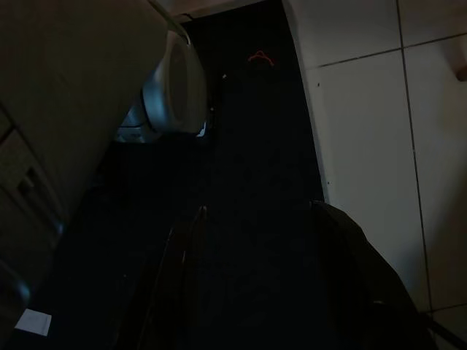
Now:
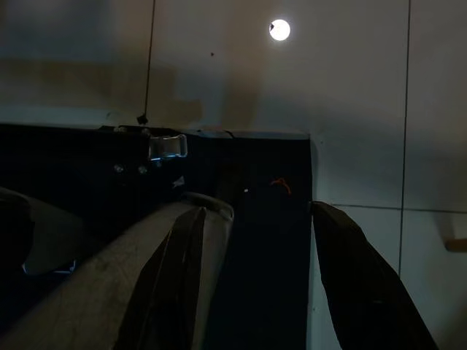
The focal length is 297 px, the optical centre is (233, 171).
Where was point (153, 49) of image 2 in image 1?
out of view
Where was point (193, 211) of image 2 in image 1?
on the gripper
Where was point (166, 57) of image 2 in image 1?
out of view
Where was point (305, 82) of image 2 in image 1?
out of view
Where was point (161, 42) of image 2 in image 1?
out of view
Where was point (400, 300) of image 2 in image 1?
on the gripper
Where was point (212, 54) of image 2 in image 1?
out of view
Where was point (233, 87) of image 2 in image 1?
out of view
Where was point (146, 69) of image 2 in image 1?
out of view
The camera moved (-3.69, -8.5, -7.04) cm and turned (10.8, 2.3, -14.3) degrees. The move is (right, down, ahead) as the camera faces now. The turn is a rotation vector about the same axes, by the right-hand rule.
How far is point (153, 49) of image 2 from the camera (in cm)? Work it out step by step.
In image 1: out of view, so can't triangulate
Estimated depth ≈ 70.7 cm
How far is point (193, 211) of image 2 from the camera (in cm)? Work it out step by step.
In image 1: it moves with the camera, so can't triangulate
Estimated depth ≈ 10.7 cm
